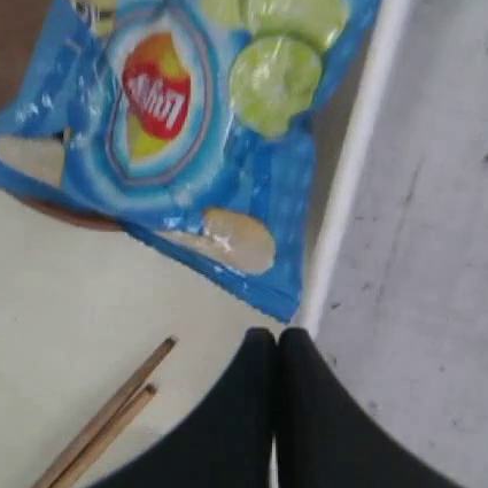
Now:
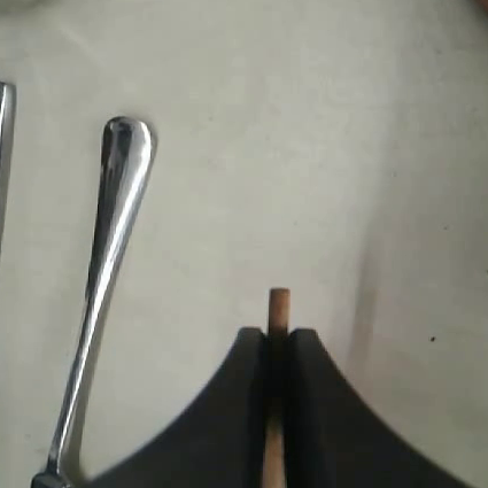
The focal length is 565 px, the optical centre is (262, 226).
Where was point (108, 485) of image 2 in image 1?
on the gripper
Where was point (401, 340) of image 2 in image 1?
out of view
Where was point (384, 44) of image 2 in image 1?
out of view
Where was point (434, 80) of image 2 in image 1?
out of view
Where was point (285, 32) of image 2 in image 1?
out of view
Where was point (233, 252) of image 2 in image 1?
out of view
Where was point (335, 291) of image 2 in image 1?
out of view
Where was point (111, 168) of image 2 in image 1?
out of view
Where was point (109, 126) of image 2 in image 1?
out of view
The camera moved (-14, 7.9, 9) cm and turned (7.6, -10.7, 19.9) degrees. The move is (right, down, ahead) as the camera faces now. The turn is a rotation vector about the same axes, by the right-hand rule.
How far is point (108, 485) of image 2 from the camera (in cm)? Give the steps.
Match in image 1: it moves with the camera, so can't triangulate
Estimated depth: about 6.2 cm
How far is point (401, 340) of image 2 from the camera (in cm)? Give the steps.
Match in image 1: out of view, so can't triangulate
Estimated depth: about 18.1 cm
